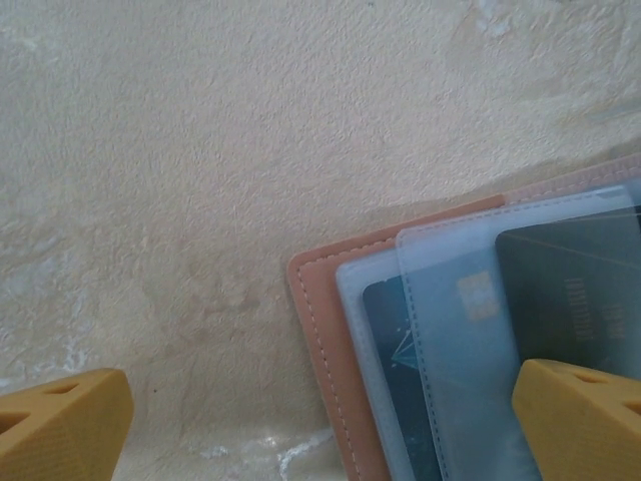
Question: Does the black card near (571, 273) lie left or right of the jaws?
Answer: The black card near (571, 273) lies to the gripper's right.

Question: Guess how far the black card near (571, 273) is from the lens.
Answer: In camera coordinates, the black card near (571, 273) has a depth of 88 mm.

